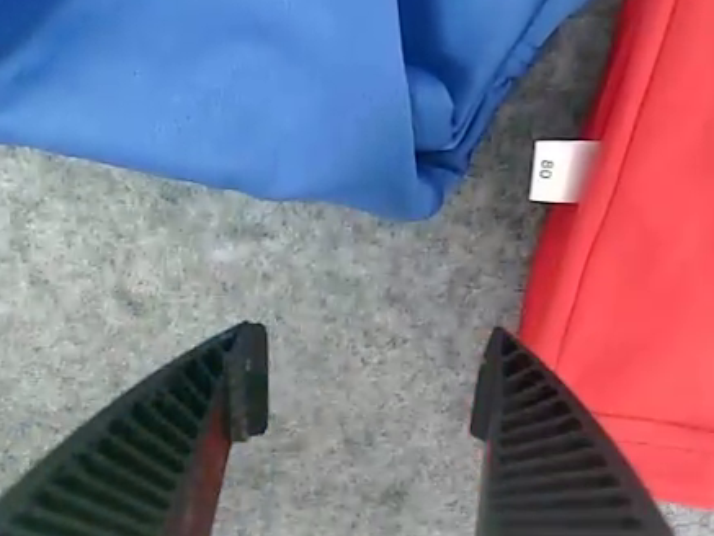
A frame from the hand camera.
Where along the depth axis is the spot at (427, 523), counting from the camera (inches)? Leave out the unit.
9.2
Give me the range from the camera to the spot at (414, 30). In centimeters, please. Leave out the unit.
16.2
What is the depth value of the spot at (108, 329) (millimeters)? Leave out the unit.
198
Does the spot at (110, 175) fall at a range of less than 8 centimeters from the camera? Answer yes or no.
no
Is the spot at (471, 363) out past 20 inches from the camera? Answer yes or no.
no
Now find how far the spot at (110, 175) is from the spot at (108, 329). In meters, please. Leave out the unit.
0.043
